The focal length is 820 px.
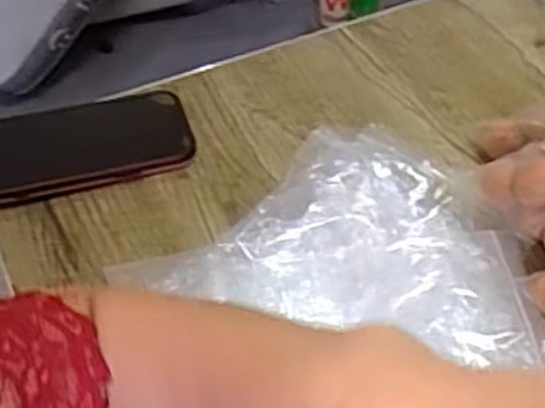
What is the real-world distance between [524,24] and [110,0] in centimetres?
109.4

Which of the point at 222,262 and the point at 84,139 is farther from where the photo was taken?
the point at 84,139

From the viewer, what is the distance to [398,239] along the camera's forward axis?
0.55m

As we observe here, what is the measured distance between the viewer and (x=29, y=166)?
0.62 m

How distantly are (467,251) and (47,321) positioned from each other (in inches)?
11.47

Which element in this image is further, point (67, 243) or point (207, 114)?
point (207, 114)

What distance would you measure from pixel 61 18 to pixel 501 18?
40.55 inches

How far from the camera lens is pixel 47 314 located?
0.37 m

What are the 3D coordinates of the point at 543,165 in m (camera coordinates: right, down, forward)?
(0.175, -0.025, 0.525)

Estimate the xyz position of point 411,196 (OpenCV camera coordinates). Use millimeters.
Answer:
(98, -5, 576)

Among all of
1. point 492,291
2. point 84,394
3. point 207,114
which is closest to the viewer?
point 84,394

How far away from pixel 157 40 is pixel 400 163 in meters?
1.30

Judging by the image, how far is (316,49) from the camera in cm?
71.2

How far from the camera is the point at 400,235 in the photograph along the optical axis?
1.831 feet

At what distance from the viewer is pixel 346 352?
29.1 cm

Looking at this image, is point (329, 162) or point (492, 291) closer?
point (492, 291)

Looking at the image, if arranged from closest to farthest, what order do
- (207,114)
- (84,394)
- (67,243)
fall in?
(84,394)
(67,243)
(207,114)

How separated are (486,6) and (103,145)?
0.37 metres

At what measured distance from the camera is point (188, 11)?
1748 millimetres

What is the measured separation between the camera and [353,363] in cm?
28.4

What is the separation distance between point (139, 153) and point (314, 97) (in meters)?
0.15

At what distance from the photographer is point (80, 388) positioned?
36.2cm

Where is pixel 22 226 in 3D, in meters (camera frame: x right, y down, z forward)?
(-0.178, 0.016, 0.591)
